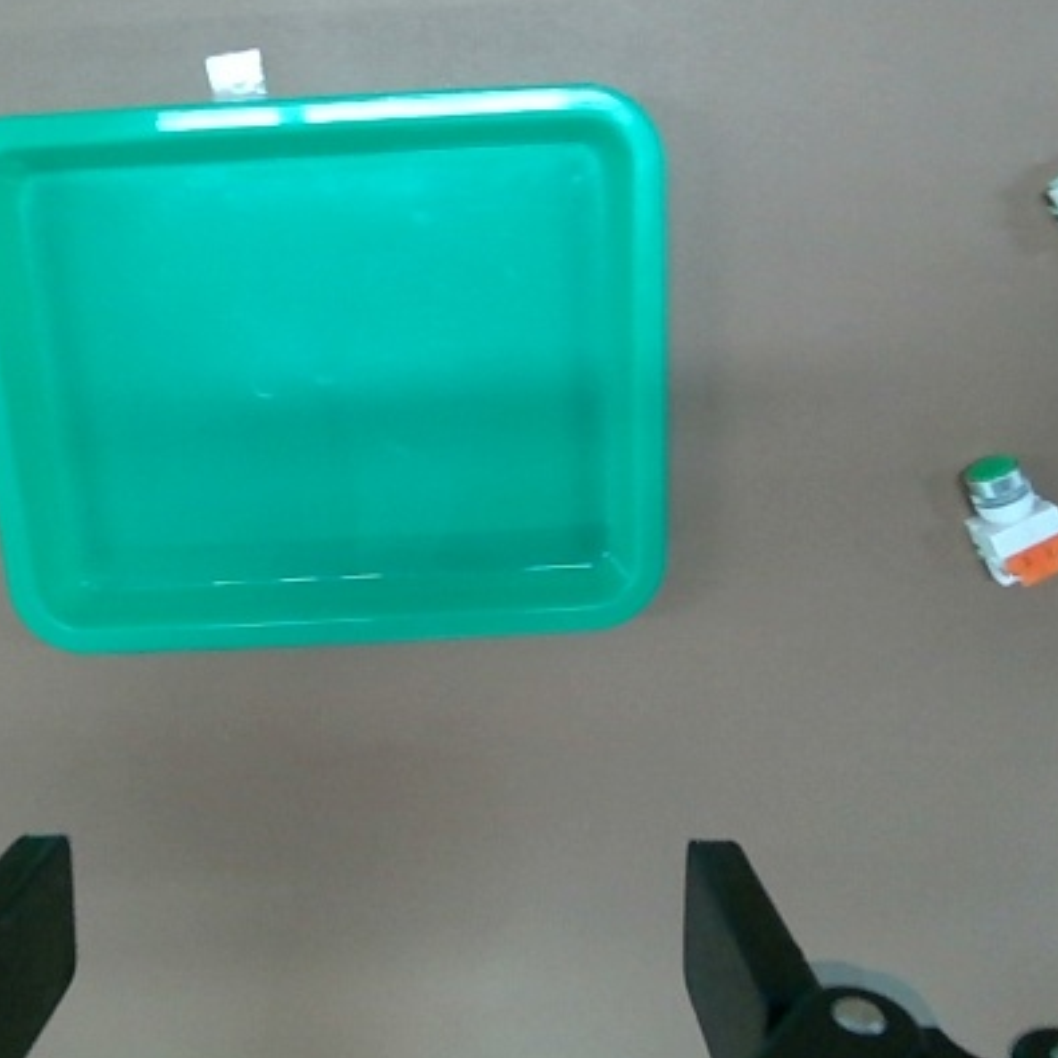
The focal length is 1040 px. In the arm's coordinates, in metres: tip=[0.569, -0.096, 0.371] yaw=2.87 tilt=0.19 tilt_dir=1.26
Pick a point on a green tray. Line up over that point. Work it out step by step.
Green tray: at (317, 362)
Spot straight below the gripper: (431, 386)
Error right in the picture ≈ -0.057 m
Error up in the picture ≈ 0.013 m
Picture right, in the arm's axes = (cos(yaw), sin(yaw)) = (cos(2.87), sin(2.87)) = (-0.963, 0.268)
Picture up, in the arm's axes = (-sin(yaw), cos(yaw)) = (-0.268, -0.963)
Move = error right * picture right + error up * picture up = -0.057 * (-0.963, 0.268) + 0.013 * (-0.268, -0.963) = (0.051, -0.028) m
Goal = tip + move = (0.569, -0.096) + (0.051, -0.028) = (0.620, -0.124) m
Distance to move = sqrt(0.051^2 + (-0.028)^2) = 0.058 m
Lined up already (within 0.02 m)? 0.058 >= 0.02, so no
